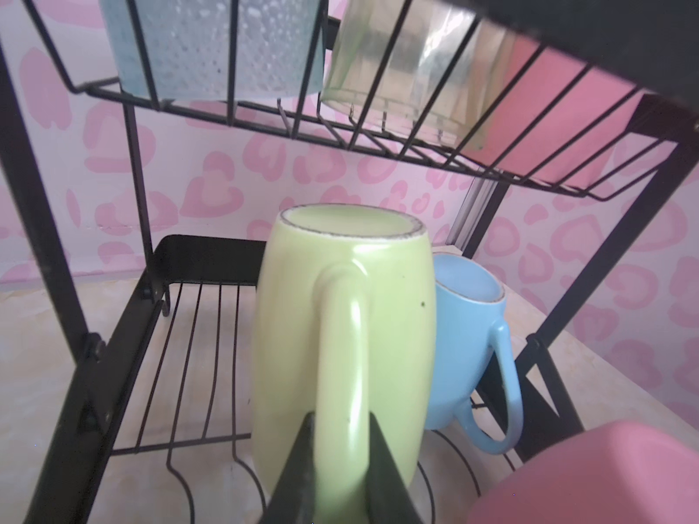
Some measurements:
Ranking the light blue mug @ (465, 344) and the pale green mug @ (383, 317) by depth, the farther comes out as the light blue mug.
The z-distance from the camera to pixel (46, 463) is one hundred one millimetres.
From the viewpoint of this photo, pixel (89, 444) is one hundred thirty-seven millimetres away.
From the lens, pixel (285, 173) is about three hundred seventy-two millimetres away.
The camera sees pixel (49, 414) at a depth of one hundred eighty-eight millimetres.
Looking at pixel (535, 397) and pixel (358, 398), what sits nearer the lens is pixel (358, 398).
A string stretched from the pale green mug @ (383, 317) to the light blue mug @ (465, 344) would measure one hundred seventeen millimetres.
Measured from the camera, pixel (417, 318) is ninety-eight millimetres away.
